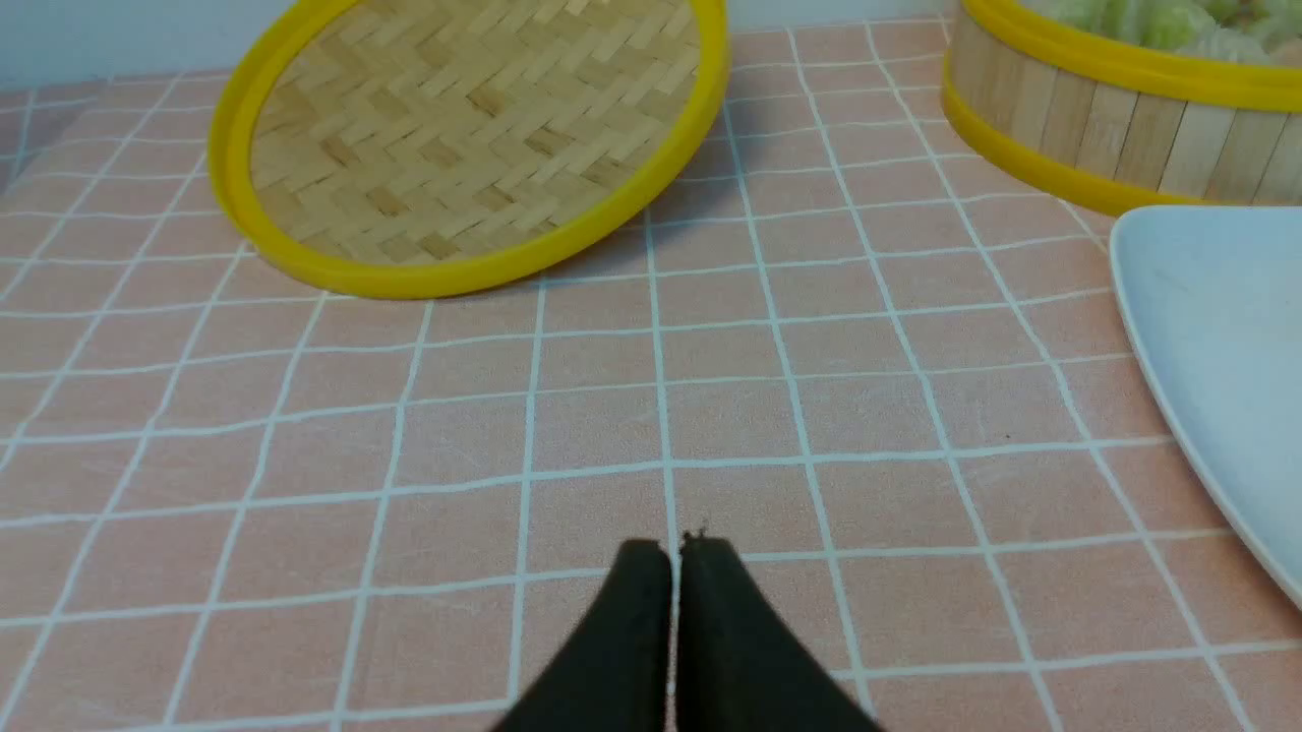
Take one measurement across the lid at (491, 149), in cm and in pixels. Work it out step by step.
Actual size ≈ 23.3 cm
Edges: (209, 149), (697, 149)
Size in the image = 697 - 209 = 488 px
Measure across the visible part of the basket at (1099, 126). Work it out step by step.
Actual size ≈ 7.2 cm
Edges: (1103, 213), (1142, 49)
Size in the image = √((1142 - 1103)² + (213 - 49)²) = 169 px
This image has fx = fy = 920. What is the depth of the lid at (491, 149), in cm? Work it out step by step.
Depth = focal length · actual size / size in the image = 920 · 23.3 / 488 = 43.9 cm
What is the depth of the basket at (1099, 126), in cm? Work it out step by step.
Depth = focal length · actual size / size in the image = 920 · 7.2 / 169 = 39.2 cm
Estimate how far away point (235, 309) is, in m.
0.386
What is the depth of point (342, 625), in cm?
26.9
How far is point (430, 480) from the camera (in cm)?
31.0
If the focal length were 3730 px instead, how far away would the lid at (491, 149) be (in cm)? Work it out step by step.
Depth = focal length · actual size / size in the image = 3730 · 23.3 / 488 = 178.1 cm
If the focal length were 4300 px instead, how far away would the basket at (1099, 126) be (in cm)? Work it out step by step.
Depth = focal length · actual size / size in the image = 4300 · 7.2 / 169 = 183.2 cm
